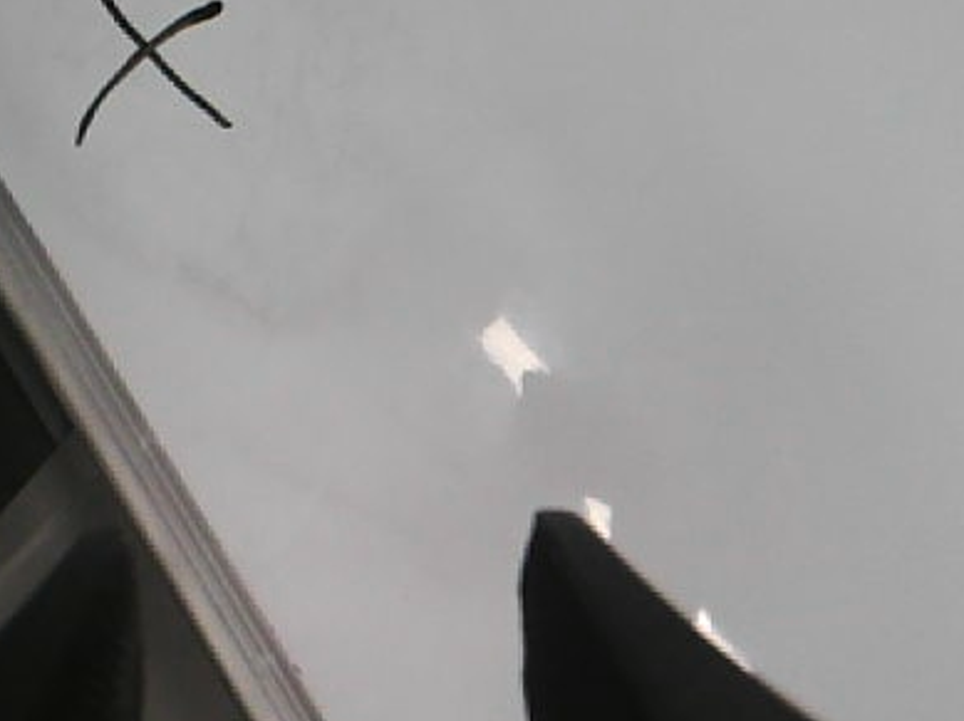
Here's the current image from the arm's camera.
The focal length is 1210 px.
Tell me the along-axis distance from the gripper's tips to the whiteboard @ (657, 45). Estimated 234 mm.
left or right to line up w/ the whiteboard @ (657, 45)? Easy: right.
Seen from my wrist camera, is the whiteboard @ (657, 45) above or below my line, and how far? You need 14 mm up.
